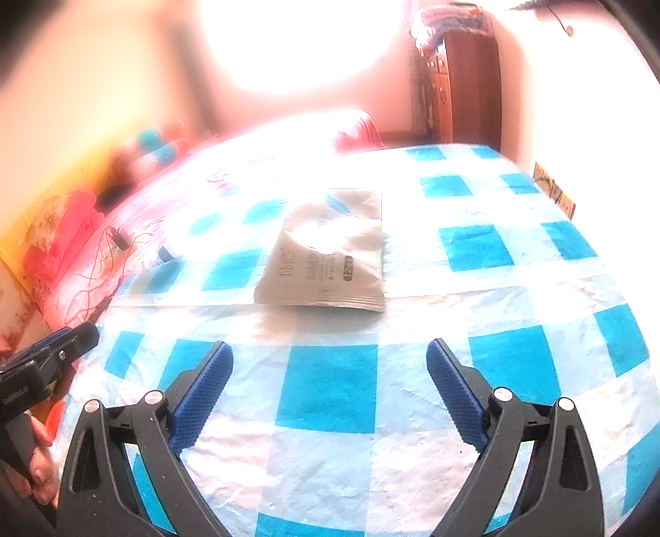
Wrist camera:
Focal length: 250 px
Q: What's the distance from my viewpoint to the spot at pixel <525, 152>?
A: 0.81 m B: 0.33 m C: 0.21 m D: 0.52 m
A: A
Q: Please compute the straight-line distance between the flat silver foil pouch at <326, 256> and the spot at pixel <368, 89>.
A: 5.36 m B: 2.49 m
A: B
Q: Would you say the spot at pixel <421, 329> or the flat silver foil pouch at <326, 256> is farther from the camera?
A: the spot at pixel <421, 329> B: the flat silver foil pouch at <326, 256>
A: B
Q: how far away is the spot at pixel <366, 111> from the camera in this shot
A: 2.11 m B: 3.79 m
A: A
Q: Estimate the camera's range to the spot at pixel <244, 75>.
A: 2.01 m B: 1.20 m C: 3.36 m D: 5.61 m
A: A
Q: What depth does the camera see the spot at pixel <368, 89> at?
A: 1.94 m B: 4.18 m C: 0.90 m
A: A
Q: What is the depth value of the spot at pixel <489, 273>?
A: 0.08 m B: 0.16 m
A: B
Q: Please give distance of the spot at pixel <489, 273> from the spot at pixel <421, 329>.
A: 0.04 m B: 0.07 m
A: B
